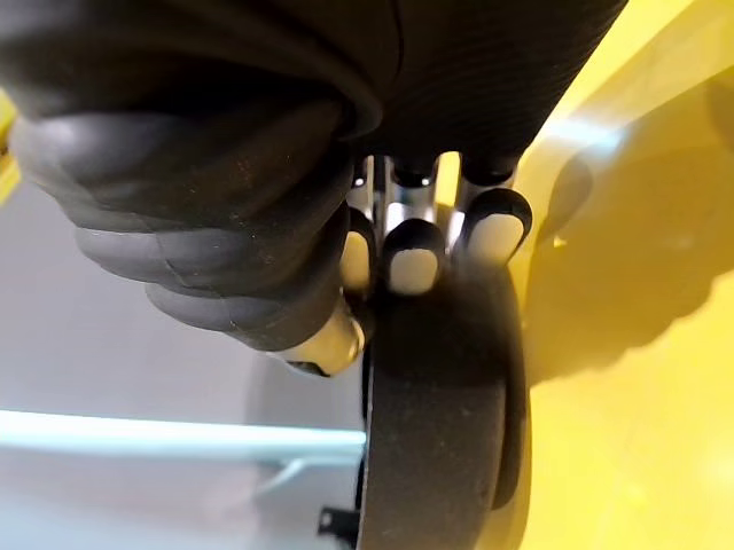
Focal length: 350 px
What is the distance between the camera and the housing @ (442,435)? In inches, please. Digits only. 4.4
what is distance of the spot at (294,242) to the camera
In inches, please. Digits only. 2.4
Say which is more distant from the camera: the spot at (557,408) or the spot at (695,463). spot at (557,408)
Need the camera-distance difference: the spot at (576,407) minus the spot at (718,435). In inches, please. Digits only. 1.7
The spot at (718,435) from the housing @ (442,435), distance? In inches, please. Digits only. 3.1
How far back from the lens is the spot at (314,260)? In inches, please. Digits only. 2.8
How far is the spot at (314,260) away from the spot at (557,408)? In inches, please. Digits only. 5.2
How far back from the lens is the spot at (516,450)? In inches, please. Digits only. 6.1
